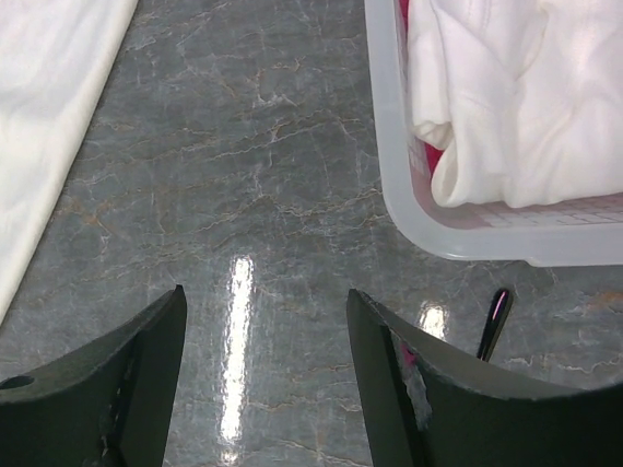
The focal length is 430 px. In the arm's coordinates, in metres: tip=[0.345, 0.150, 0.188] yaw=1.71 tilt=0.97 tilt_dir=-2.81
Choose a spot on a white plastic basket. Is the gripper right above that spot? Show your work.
White plastic basket: at (573, 233)
Where the gripper would land: (331, 286)
Error right in the image ≈ 0.121 m
Error up in the image ≈ 0.026 m
Image right, in the arm's axes = (cos(yaw), sin(yaw)) = (cos(1.71), sin(1.71)) = (-0.139, 0.990)
Image up, in the arm's axes = (-sin(yaw), cos(yaw)) = (-0.990, -0.139)
Move = error right × image right + error up × image up = 0.121 × (-0.139, 0.990) + 0.026 × (-0.990, -0.139) = (-0.043, 0.116) m
Goal = tip + move = (0.345, 0.150) + (-0.043, 0.116) = (0.302, 0.266) m
Length of the move = √((-0.043)² + 0.116²) = 0.124 m
Lined up (within 0.02 m)? 0.124 ≥ 0.02, so no
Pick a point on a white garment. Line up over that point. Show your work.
White garment: at (19, 48)
Where the gripper would land: (331, 286)
Error right in the image ≈ -0.290 m
Error up in the image ≈ 0.224 m
Image right, in the arm's axes = (cos(yaw), sin(yaw)) = (cos(1.71), sin(1.71)) = (-0.139, 0.990)
Image up, in the arm's axes = (-sin(yaw), cos(yaw)) = (-0.990, -0.139)
Move = error right × image right + error up × image up = -0.290 × (-0.139, 0.990) + 0.224 × (-0.990, -0.139) = (-0.181, -0.318) m
Goal = tip + move = (0.345, 0.150) + (-0.181, -0.318) = (0.164, -0.168) m
Length of the move = √((-0.181)² + (-0.318)²) = 0.366 m
Already lined up (within 0.02 m)? 0.366 ≥ 0.02, so no
